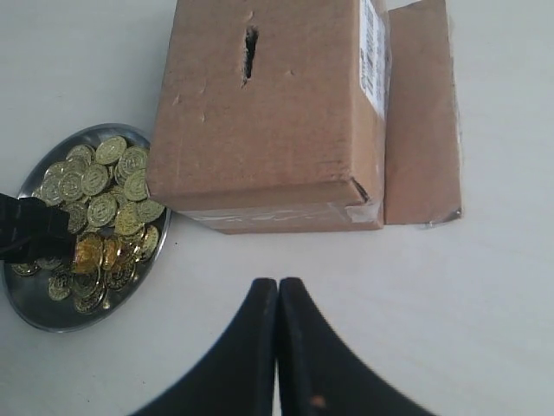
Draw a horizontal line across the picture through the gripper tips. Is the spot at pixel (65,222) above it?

Yes

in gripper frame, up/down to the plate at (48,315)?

0.173 m down

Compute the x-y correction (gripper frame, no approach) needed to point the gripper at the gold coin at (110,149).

0.163 m to the left; 0.040 m down

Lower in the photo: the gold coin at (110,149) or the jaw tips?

The jaw tips

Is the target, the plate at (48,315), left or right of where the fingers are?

Left

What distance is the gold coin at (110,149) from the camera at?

0.434 m

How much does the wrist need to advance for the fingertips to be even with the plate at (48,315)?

0.232 m

